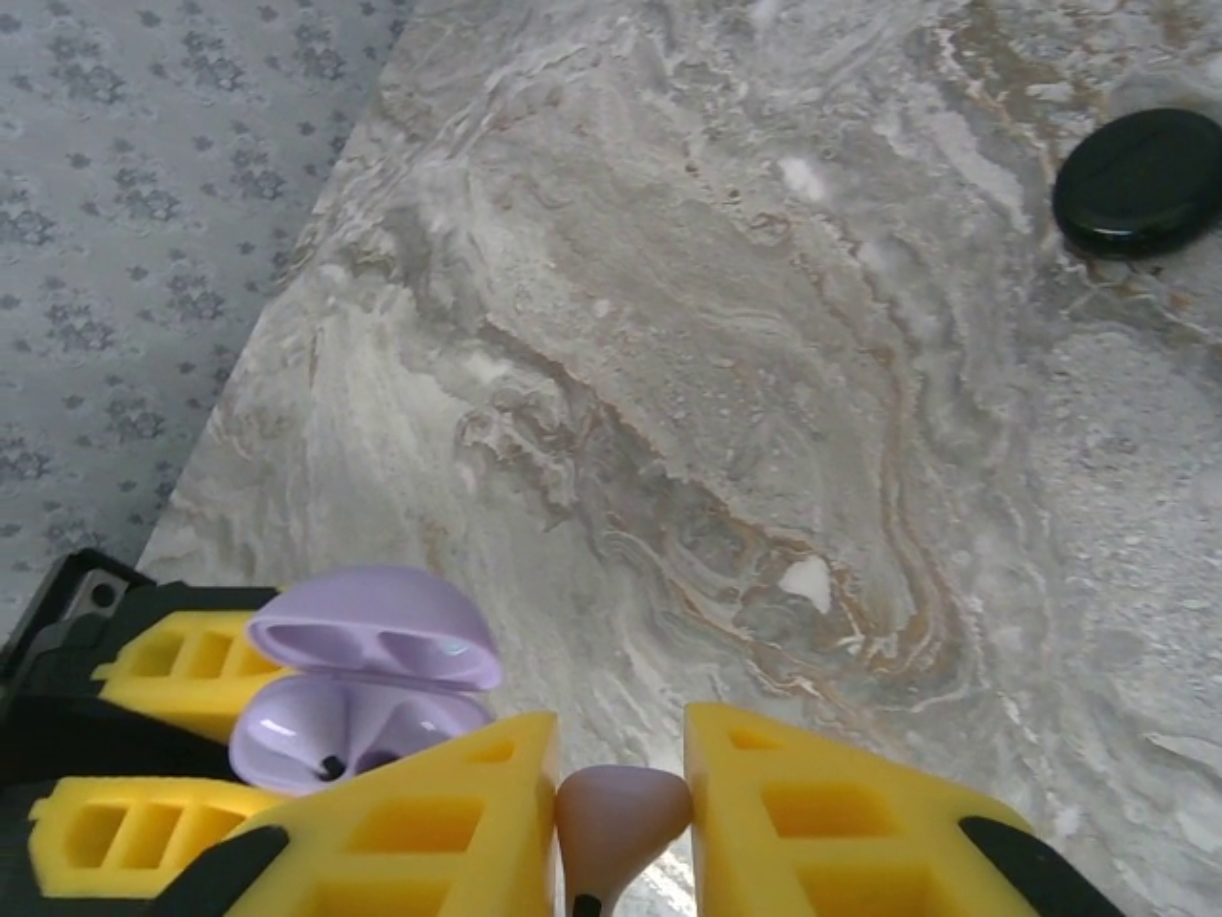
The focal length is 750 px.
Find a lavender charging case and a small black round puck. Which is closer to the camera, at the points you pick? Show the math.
Lavender charging case: pixel (319, 725), depth ≈ 12.8 cm
Small black round puck: pixel (1138, 186), depth ≈ 23.0 cm
Comparison: 12.8 < 23.0
Closer to the camera: lavender charging case
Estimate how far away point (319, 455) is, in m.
0.498
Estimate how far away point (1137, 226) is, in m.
0.228
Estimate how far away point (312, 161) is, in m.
0.647
